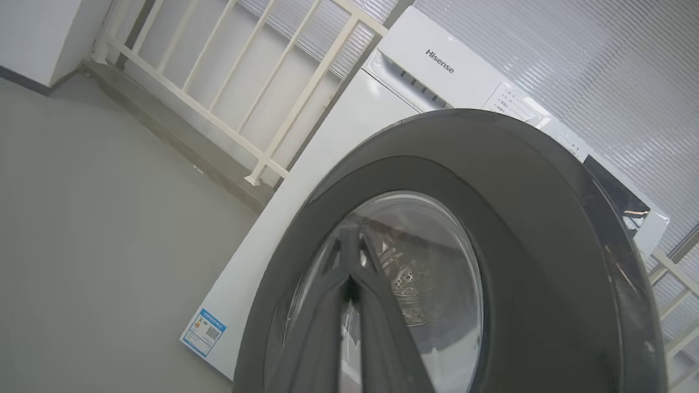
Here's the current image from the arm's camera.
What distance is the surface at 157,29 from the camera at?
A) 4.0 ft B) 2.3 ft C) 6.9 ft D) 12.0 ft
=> A) 4.0 ft
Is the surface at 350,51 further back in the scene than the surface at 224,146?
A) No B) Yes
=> A) No
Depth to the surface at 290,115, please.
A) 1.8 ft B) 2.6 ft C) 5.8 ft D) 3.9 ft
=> D) 3.9 ft
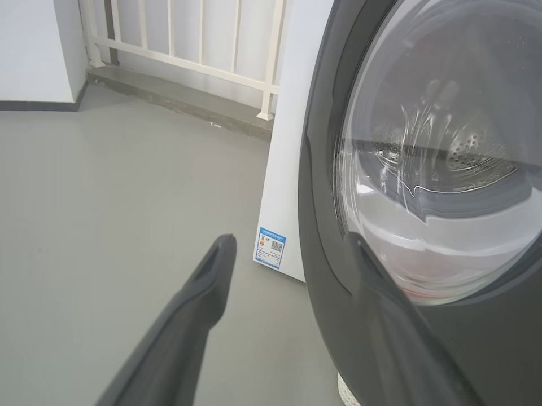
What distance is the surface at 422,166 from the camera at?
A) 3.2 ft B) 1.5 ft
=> B) 1.5 ft
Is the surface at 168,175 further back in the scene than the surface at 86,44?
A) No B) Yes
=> A) No
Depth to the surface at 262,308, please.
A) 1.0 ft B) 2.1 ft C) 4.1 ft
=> B) 2.1 ft
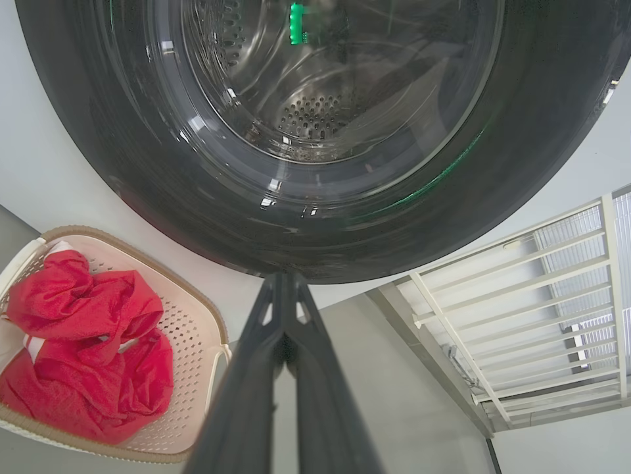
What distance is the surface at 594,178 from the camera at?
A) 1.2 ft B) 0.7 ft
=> A) 1.2 ft
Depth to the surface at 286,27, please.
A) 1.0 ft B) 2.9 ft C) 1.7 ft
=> A) 1.0 ft
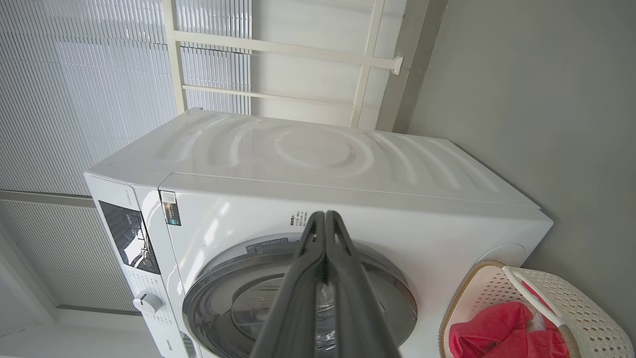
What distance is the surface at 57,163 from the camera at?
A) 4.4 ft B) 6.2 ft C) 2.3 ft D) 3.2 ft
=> A) 4.4 ft
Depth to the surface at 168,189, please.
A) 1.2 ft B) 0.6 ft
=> A) 1.2 ft
